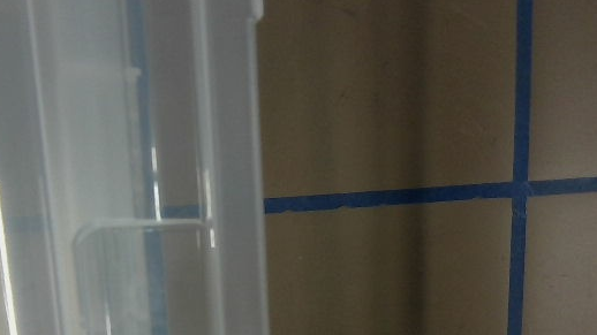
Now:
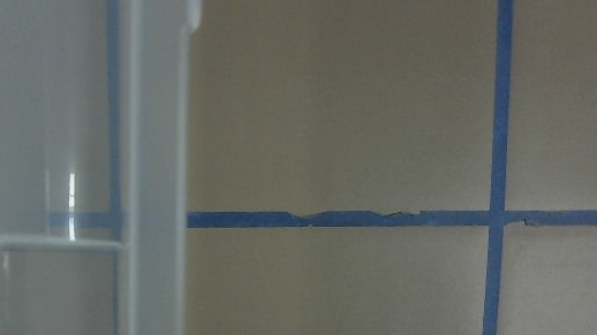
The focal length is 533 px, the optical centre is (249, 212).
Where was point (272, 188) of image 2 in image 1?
out of view
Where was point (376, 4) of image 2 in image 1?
out of view
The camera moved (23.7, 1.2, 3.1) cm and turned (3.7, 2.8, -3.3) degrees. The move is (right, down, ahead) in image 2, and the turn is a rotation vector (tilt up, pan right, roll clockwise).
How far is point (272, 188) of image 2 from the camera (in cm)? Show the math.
Same point in image 1: out of view, so can't triangulate
Estimated depth ≈ 32.7 cm
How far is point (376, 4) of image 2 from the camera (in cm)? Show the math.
Same point in image 1: out of view, so can't triangulate
Estimated depth ≈ 31.9 cm
